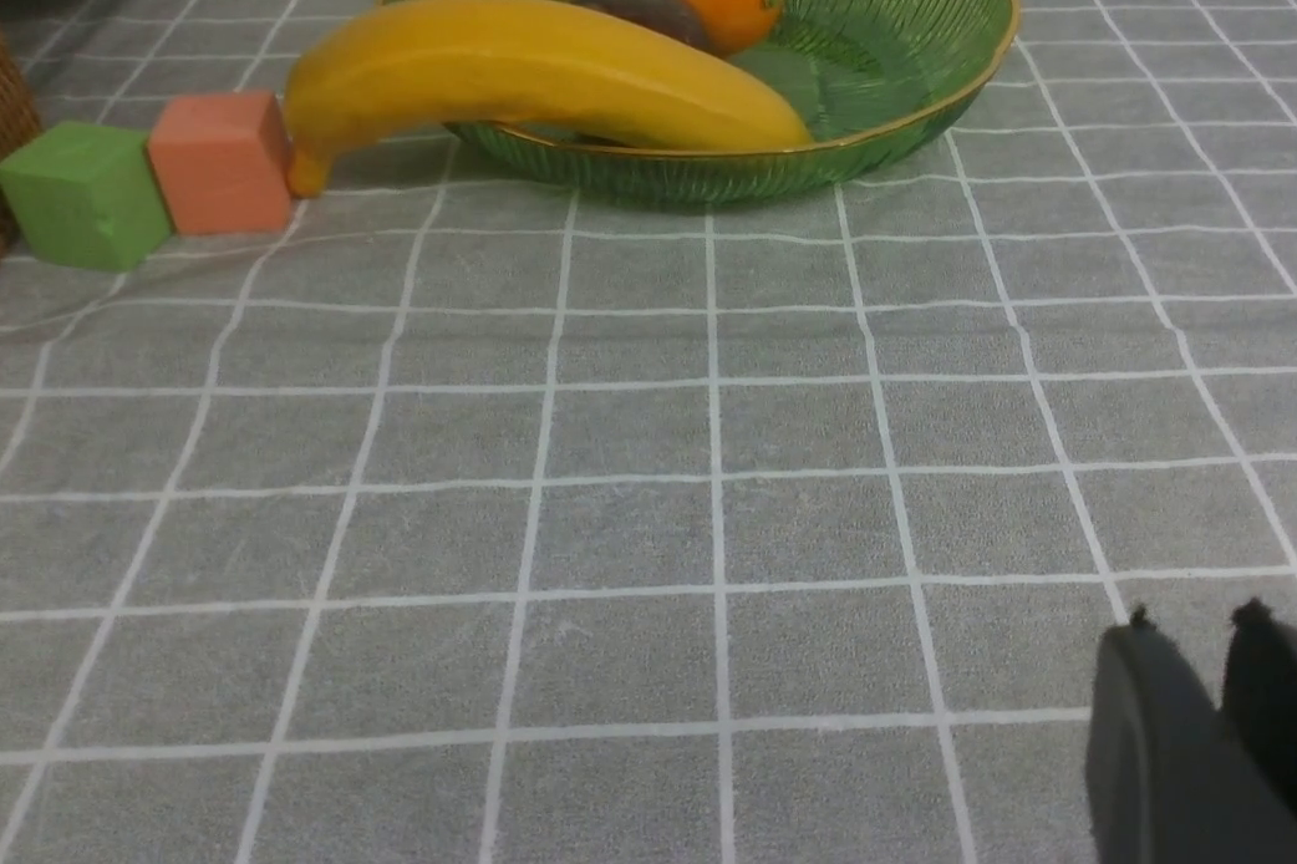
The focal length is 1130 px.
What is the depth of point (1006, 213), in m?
0.409
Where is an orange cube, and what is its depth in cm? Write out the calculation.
Position in the image: (219, 140)
Endpoints: (216, 95), (222, 233)
Span in the image = sqrt((222 - 216)^2 + (233 - 95)^2) = 138 px
Physical span ≈ 4.7 cm
Distance from the camera = focal length * physical span / span in the image = 1130 * 4.7 / 138 = 38.5 cm
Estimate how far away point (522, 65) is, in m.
0.354
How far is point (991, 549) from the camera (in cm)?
28.7
